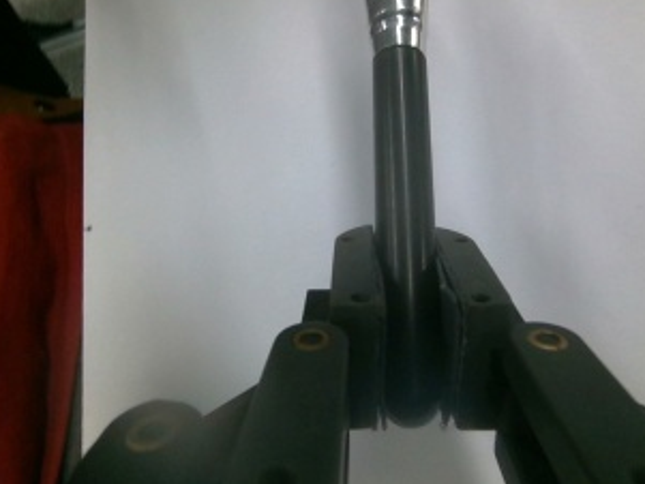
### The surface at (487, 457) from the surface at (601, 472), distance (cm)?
8.4 centimetres.

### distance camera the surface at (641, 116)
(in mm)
144 millimetres.

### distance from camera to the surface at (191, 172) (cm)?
17.3 centimetres.

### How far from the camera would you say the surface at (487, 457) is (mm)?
118 millimetres.

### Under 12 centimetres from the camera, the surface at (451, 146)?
No.

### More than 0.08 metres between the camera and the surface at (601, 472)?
No.

